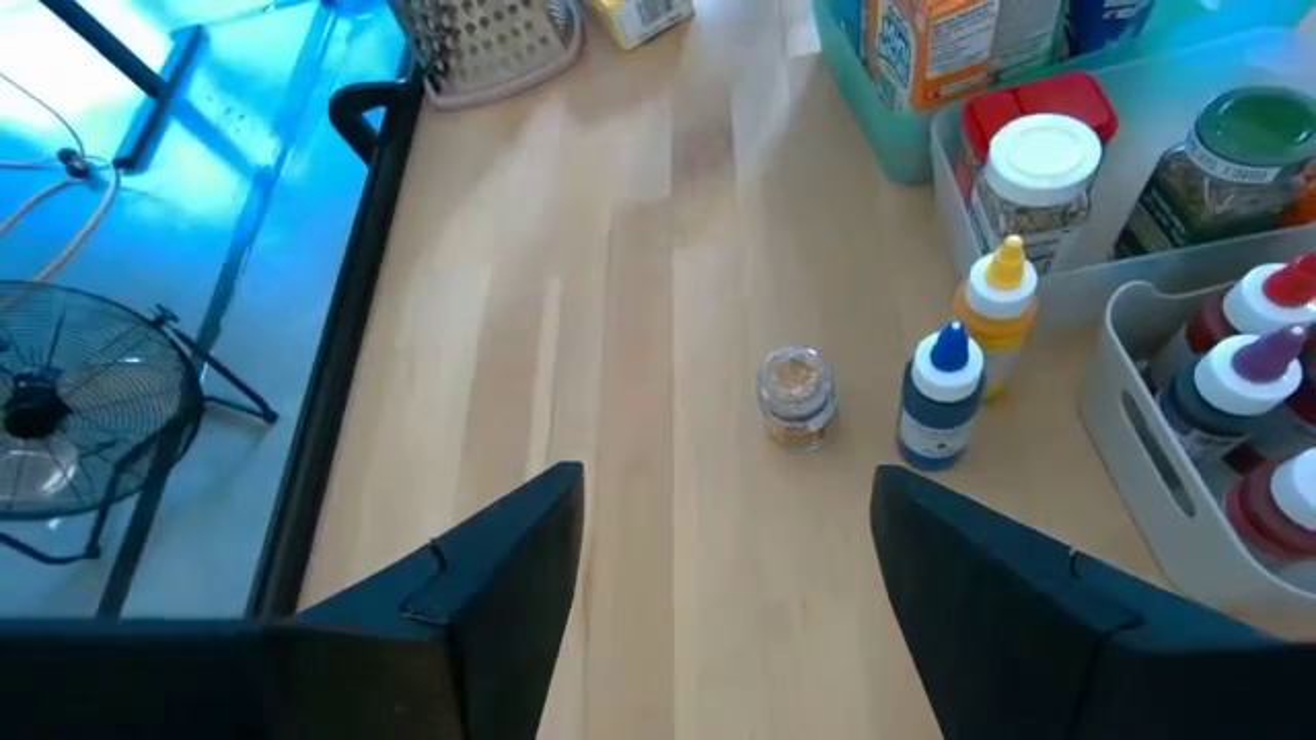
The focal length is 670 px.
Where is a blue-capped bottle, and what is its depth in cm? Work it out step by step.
Location: (940, 397)
Endpoints: (903, 384), (979, 403)
Span in pixels = √((979 - 903)² + (403 - 384)²) = 78 px
Actual span ≈ 3.2 cm
Distance from the camera = focal length · actual span / span in pixels = 670 · 3.2 / 78 = 27.5 cm
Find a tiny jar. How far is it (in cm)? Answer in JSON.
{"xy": [796, 391], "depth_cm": 32.9}
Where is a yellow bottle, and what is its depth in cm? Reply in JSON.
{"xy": [1002, 299], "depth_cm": 28.2}
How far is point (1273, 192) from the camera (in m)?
0.28
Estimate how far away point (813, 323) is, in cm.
40.8
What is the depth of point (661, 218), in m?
0.48
